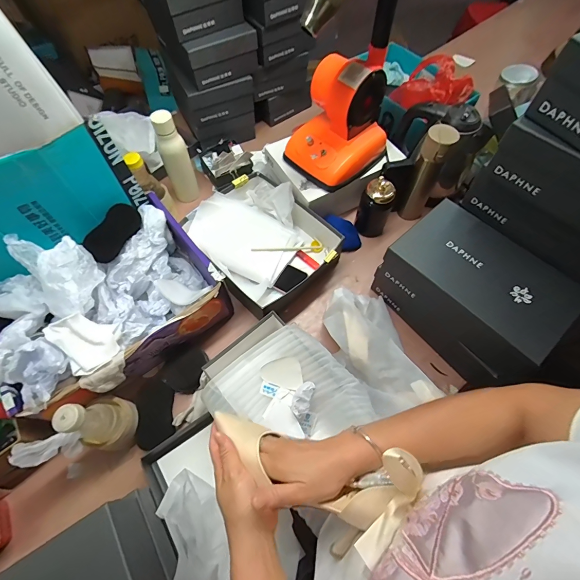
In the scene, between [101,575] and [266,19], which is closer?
[101,575]

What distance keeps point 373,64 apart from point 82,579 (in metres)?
0.963

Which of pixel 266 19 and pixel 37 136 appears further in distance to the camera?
pixel 266 19

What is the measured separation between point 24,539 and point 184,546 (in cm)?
33.7

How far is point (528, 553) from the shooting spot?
0.195 m

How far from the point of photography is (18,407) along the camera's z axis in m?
0.522

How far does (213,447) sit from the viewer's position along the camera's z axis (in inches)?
16.78

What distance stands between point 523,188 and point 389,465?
0.484m

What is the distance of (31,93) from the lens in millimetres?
469

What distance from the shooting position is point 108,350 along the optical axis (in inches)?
22.20

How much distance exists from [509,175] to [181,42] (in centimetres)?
75.4

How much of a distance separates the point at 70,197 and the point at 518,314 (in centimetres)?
81.8

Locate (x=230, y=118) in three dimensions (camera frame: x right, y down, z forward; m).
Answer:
(-0.170, -0.491, 0.923)

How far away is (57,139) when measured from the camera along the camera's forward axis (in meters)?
0.529

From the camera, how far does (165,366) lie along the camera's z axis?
2.176 feet

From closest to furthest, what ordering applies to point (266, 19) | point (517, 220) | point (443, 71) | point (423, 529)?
point (423, 529), point (517, 220), point (266, 19), point (443, 71)

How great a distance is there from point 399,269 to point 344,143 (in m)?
0.329

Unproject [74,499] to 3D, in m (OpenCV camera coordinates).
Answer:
(-0.400, 0.389, 0.600)

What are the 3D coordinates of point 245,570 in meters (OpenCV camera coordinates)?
(-0.045, 0.283, 0.326)

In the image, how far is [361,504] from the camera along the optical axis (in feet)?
1.088

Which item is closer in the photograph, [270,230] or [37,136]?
[37,136]

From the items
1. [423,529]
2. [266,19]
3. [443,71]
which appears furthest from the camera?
[443,71]

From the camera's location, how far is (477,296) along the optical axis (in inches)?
21.43
